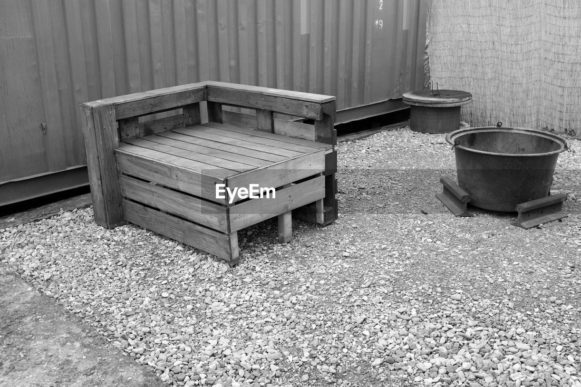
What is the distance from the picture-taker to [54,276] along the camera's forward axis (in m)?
3.88

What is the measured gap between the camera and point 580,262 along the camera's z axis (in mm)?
3974

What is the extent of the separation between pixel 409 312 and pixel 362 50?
470 cm

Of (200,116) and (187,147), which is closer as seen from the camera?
(187,147)

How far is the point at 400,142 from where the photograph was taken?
719 centimetres

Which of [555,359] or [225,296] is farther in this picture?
[225,296]

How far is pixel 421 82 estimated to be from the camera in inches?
329

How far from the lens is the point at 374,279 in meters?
3.77

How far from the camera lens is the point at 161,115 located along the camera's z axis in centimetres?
557

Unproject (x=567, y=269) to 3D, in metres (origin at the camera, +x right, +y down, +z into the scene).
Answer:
(1.76, 0.48, 3.86)

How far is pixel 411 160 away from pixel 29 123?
3.75 m

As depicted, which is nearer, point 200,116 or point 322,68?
point 200,116

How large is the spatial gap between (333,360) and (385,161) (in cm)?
373

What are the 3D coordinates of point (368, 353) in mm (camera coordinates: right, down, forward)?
(390, 800, 3037)

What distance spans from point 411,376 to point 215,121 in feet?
10.0

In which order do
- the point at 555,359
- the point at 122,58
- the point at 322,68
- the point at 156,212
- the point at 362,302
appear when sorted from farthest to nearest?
the point at 322,68 → the point at 122,58 → the point at 156,212 → the point at 362,302 → the point at 555,359

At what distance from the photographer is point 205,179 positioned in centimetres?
381

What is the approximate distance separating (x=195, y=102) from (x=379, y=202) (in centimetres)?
176

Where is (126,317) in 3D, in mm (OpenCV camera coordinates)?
(-915, 692, 3408)

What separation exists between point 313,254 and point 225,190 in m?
0.84

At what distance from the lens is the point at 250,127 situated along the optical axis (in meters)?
5.05

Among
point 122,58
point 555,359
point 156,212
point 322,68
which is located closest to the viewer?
point 555,359

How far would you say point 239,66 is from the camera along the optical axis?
20.1 feet
